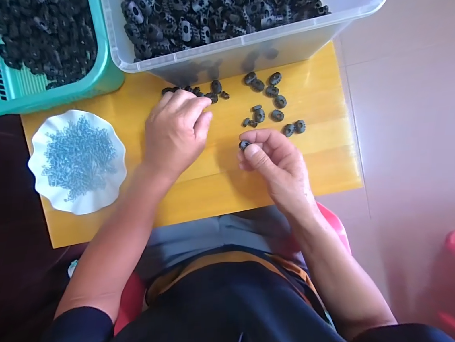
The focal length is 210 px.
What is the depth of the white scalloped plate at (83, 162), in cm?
39.1
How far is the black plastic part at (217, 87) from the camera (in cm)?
36.4
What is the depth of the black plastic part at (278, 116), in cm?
35.6
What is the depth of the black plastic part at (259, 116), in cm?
36.2
